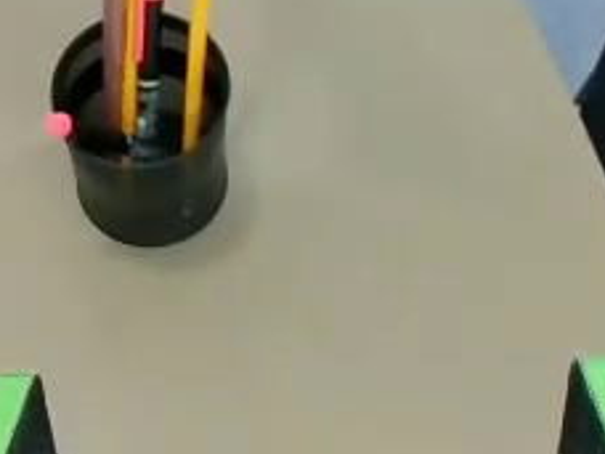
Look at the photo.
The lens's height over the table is 478 mm.
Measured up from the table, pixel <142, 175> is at 82 mm.
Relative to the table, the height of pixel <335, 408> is 0 mm.
